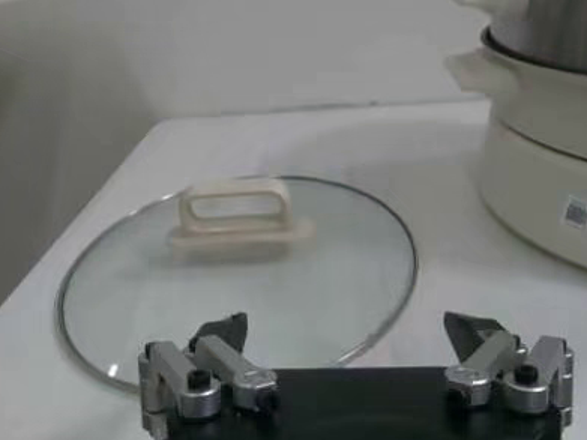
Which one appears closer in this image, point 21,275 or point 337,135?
point 337,135

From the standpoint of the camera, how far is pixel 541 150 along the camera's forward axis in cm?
34.3

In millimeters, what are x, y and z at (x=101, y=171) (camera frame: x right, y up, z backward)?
(-305, 77, -800)

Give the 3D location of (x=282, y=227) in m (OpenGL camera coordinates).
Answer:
(-0.008, -0.006, -0.389)

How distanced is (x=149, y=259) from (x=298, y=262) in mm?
128

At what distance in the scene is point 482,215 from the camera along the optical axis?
441mm

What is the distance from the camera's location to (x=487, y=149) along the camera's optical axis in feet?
1.368

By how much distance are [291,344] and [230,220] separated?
11.4 cm

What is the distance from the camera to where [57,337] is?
35.9cm

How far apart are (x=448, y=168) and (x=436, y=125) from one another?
130 millimetres

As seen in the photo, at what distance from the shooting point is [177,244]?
0.404 metres

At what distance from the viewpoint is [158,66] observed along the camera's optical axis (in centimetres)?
70.4

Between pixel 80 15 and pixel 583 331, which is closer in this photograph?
pixel 583 331

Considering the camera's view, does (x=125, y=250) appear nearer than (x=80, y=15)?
Yes

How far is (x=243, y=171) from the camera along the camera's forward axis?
0.564 m

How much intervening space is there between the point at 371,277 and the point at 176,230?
165mm

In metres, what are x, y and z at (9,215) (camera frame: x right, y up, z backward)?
(-0.476, 0.008, -0.853)

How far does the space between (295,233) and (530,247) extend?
0.634ft

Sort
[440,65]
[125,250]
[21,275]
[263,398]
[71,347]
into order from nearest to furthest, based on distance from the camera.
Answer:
1. [263,398]
2. [71,347]
3. [125,250]
4. [440,65]
5. [21,275]

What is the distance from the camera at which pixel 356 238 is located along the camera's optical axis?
0.424m

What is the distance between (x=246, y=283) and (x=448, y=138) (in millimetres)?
340

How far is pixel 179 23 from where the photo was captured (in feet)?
2.197

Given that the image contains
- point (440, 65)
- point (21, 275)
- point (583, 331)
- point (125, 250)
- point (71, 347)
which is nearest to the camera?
point (583, 331)
